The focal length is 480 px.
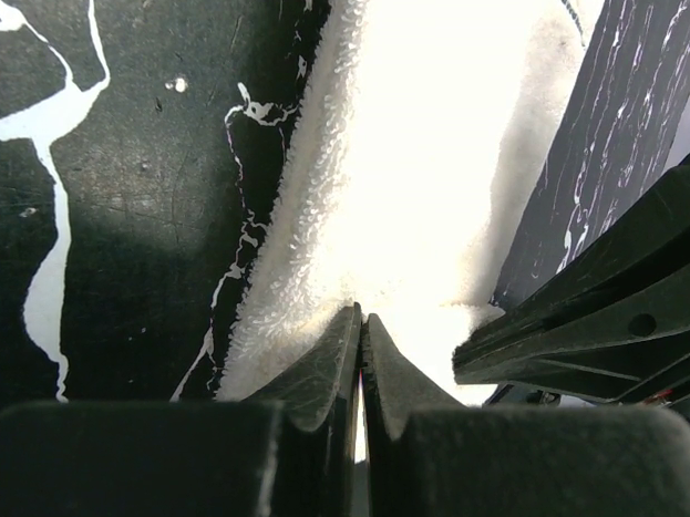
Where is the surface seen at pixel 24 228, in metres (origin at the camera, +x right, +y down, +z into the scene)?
(-0.053, -0.005, 0.082)

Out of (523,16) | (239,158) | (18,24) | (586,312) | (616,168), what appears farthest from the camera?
(616,168)

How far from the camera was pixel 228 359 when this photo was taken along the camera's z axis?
0.406ft

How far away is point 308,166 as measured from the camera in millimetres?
112

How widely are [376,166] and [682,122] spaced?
67.8 cm

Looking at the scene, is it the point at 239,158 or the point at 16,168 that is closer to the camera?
the point at 16,168

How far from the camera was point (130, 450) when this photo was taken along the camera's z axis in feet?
0.109

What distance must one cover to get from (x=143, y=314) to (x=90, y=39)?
54mm

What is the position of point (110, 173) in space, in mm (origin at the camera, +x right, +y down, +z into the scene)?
(-43, -16, 89)

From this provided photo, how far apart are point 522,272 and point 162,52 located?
0.257 m

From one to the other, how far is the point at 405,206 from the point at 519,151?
70 mm

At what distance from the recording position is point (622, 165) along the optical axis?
418 mm

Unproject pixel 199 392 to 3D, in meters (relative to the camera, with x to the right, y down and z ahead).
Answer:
(-0.037, 0.034, 0.123)

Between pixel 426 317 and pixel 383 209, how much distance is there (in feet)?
0.173

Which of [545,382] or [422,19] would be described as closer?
[422,19]

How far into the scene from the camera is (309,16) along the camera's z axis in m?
0.111

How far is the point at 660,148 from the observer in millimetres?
549

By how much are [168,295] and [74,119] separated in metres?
0.041

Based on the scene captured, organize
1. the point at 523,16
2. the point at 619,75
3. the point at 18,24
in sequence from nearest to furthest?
the point at 18,24 → the point at 523,16 → the point at 619,75

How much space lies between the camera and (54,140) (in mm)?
81

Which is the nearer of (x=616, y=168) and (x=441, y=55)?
(x=441, y=55)

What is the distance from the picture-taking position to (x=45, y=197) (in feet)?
0.271

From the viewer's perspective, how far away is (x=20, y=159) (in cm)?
7.8
